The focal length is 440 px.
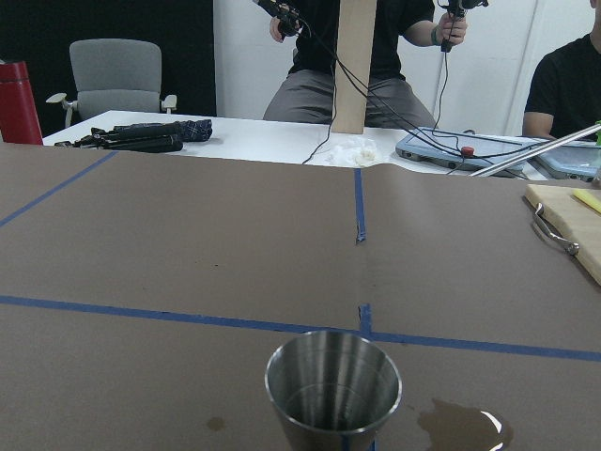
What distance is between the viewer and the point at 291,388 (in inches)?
6.87

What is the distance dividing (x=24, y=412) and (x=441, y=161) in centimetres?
95.6

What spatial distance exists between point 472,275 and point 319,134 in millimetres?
890

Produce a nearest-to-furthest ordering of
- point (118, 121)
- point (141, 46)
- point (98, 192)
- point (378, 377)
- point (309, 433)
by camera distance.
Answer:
point (309, 433) → point (378, 377) → point (98, 192) → point (118, 121) → point (141, 46)

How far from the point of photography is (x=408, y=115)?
57.67 inches

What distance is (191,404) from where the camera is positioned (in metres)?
0.284

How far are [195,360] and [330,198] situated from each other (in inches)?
12.83

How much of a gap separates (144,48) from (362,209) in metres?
2.082

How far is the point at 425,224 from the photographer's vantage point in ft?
1.746

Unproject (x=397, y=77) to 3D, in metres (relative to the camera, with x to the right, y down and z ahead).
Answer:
(0.355, -0.554, 1.607)

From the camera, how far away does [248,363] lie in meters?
0.318

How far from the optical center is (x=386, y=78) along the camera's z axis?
5.142 ft

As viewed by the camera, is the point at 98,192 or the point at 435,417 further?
the point at 98,192

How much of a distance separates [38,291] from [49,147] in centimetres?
44.3

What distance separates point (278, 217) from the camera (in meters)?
0.533

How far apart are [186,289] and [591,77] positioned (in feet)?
5.385

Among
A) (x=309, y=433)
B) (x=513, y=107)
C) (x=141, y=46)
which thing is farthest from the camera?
(x=513, y=107)

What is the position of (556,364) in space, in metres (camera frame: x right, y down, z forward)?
(0.193, 0.103, 0.329)

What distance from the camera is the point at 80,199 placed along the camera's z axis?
559mm

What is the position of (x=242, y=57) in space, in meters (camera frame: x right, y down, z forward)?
(-0.321, -0.937, 2.404)

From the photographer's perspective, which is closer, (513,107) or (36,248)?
(36,248)

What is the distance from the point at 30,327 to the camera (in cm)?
34.3

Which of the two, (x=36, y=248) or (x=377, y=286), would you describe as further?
(x=36, y=248)
